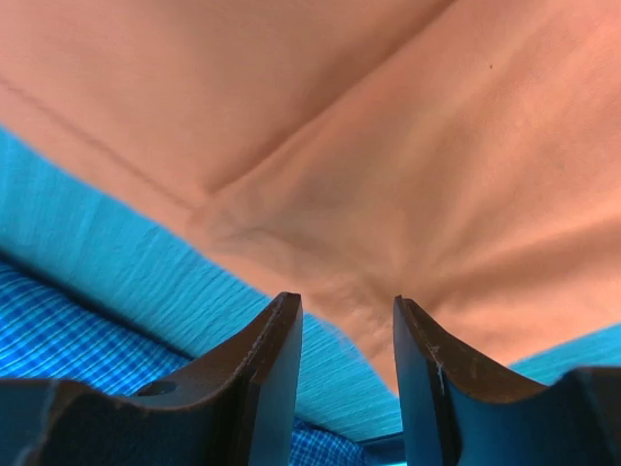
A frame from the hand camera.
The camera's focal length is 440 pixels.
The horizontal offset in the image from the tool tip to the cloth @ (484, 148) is 0.04 meters to the right.
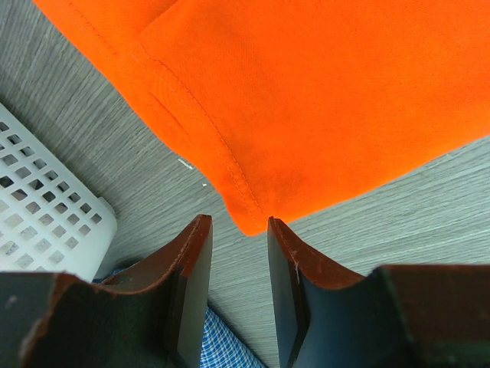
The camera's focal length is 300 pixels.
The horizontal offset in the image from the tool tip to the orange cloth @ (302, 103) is 0.03 meters to the right.
